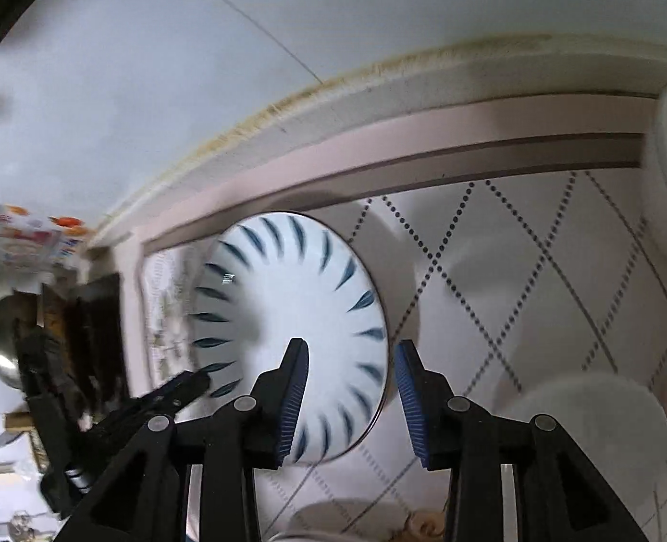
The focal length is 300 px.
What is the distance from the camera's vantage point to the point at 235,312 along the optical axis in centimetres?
24.6

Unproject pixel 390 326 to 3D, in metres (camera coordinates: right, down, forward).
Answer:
(0.035, 0.035, 0.179)

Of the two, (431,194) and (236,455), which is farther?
(431,194)

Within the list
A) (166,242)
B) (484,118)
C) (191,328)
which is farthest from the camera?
(166,242)

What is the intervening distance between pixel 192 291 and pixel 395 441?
9.21 inches

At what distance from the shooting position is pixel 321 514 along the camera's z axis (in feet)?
0.635

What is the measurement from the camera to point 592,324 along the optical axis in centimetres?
11.7

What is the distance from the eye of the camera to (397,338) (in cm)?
17.6

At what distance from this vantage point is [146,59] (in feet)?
0.304

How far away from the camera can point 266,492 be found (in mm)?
224

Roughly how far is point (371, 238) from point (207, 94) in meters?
0.134

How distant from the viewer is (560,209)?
13.0 cm

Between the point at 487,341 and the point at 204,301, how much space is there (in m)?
0.243

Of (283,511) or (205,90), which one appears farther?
(283,511)

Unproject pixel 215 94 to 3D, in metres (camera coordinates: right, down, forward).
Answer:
(-0.066, -0.096, 0.133)

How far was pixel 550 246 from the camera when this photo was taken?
133 millimetres

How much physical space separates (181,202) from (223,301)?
13.1cm

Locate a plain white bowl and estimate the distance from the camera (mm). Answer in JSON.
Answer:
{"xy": [587, 406], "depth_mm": 112}
